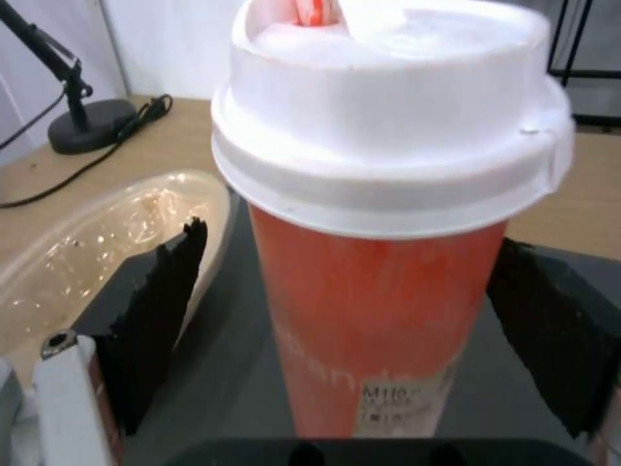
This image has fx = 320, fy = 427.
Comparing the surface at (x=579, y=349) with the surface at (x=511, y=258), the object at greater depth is the surface at (x=511, y=258).
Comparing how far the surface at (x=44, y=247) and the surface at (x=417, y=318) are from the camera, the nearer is the surface at (x=417, y=318).
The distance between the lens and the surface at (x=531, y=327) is 9.3 cm.
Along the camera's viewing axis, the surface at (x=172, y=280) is 9.6 cm out.
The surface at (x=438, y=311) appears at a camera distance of 7.5 cm.
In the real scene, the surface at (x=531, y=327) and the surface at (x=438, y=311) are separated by 4.1 cm, point to point.
